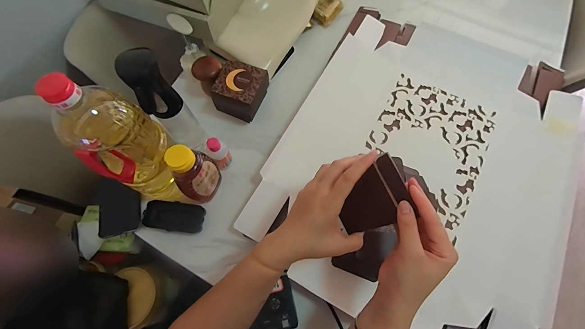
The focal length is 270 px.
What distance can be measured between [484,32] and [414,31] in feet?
0.676

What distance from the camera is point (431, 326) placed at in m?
0.436

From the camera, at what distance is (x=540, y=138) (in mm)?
538

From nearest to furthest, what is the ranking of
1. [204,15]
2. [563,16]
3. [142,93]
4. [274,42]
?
[142,93] → [204,15] → [274,42] → [563,16]

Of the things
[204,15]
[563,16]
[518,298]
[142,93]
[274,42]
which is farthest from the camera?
[563,16]

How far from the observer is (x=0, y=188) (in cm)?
50.4

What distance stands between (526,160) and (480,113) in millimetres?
125

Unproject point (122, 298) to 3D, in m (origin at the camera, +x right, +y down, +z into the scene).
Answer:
(-0.354, 0.279, 0.567)

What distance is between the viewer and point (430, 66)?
623mm

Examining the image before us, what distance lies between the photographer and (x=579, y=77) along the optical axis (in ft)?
1.926

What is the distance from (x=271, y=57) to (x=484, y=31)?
1.828ft

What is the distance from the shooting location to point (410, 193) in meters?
0.319

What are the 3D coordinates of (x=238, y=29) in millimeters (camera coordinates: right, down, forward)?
(-120, -297, 599)

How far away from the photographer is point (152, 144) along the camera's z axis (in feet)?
1.356

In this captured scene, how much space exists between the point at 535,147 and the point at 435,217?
39.3 centimetres

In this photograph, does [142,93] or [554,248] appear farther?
[554,248]

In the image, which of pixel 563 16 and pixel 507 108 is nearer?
pixel 507 108

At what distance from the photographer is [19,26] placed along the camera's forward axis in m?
0.542

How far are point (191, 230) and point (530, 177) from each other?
628 millimetres

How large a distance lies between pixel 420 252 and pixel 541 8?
82.2 centimetres

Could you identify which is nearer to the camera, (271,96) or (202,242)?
(202,242)

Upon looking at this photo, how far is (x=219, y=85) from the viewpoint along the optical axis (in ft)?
1.720

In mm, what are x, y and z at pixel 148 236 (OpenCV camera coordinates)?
(-272, 137, 513)
